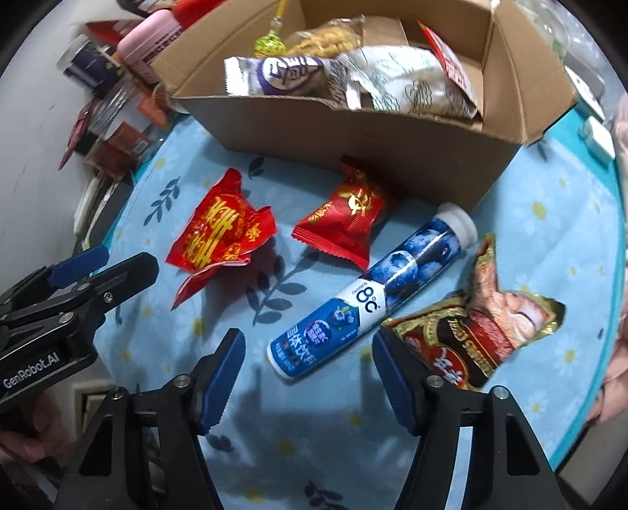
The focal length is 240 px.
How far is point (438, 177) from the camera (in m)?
0.12
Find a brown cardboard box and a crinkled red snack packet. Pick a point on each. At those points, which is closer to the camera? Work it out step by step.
Brown cardboard box: pixel (443, 160), depth ≈ 10.0 cm
Crinkled red snack packet: pixel (338, 227), depth ≈ 13.9 cm
Compare the depths: 10.0 < 13.9
Closer to the camera: brown cardboard box
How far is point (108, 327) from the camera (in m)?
0.22
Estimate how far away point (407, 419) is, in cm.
6.5
